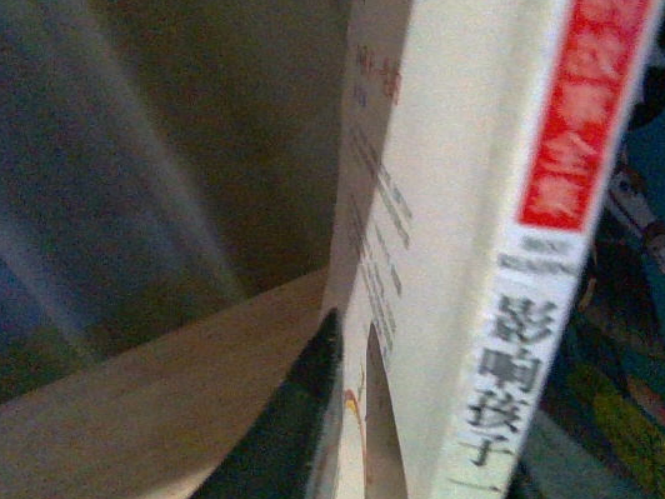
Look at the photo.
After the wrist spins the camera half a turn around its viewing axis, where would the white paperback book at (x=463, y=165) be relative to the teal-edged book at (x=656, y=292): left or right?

Right.

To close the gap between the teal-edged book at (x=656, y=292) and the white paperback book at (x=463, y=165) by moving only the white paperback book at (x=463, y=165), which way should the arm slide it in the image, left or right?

Right.

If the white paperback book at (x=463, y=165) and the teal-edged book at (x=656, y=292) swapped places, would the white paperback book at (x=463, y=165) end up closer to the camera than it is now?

No.

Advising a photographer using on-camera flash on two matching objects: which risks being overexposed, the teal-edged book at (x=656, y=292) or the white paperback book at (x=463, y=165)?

The white paperback book.

